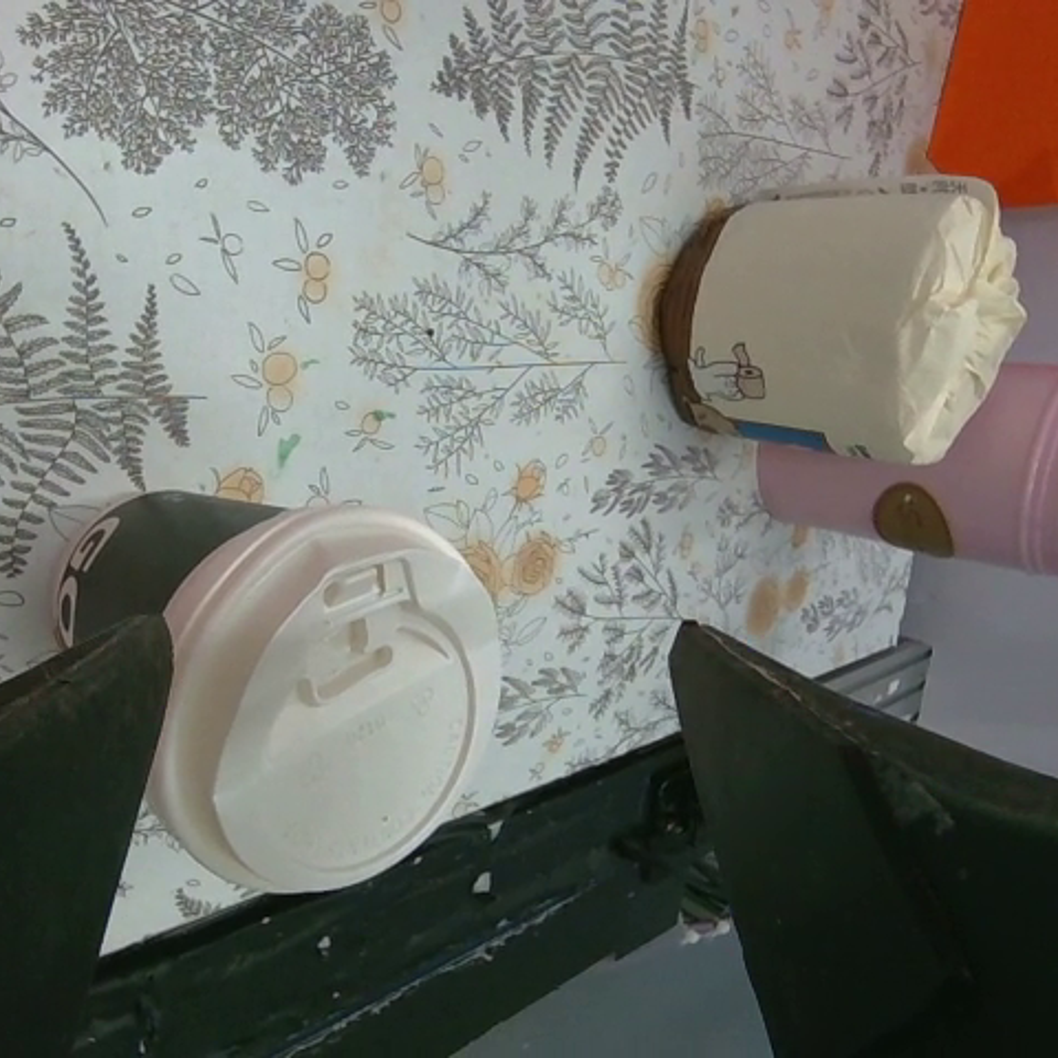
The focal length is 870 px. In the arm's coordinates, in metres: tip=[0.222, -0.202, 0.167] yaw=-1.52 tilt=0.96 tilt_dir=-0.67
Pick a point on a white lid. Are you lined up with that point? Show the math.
White lid: at (338, 655)
Going straight down, the gripper lands at: (325, 606)
Gap right in the image ≈ 0.004 m
Gap up in the image ≈ -0.011 m
Image right, in the arm's axes = (cos(yaw), sin(yaw)) = (cos(-1.52), sin(-1.52)) = (0.051, -0.999)
Image up, in the arm's axes = (-sin(yaw), cos(yaw)) = (0.999, 0.051)
Move = gap right · image right + gap up · image up = 0.004 · (0.051, -0.999) + (-0.011) · (0.999, 0.051) = (-0.011, -0.005) m
Goal = tip + move = (0.222, -0.202) + (-0.011, -0.005) = (0.211, -0.207) m
Length of the move = √((-0.011)² + (-0.005)²) = 0.012 m
Lined up (within 0.02 m)? 0.012 < 0.02, so yes
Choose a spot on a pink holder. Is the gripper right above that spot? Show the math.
Pink holder: at (992, 505)
Going straight down, the gripper lands at: (325, 606)
Gap right in the image ≈ 0.376 m
Gap up in the image ≈ -0.022 m, after correcting for the viewing angle (in raw pixels, the point is above the landing spot)
Image right, in the arm's axes = (cos(yaw), sin(yaw)) = (cos(-1.52), sin(-1.52)) = (0.051, -0.999)
Image up, in the arm's axes = (-sin(yaw), cos(yaw)) = (0.999, 0.051)
Move = gap right · image right + gap up · image up = 0.376 · (0.051, -0.999) + (-0.022) · (0.999, 0.051) = (-0.003, -0.377) m
Goal = tip + move = (0.222, -0.202) + (-0.003, -0.377) = (0.219, -0.579) m
Length of the move = √((-0.003)² + (-0.377)²) = 0.377 m
Lined up (within 0.02 m)? 0.377 ≥ 0.02, so no
